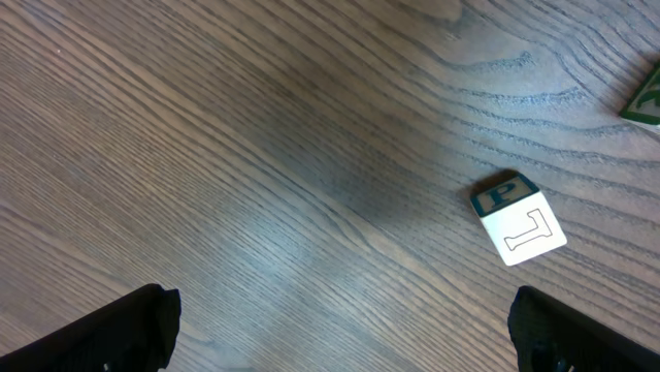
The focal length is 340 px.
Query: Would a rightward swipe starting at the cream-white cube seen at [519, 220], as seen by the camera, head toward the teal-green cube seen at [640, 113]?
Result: yes
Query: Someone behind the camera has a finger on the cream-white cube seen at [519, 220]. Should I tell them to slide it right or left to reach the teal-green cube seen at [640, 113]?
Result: right
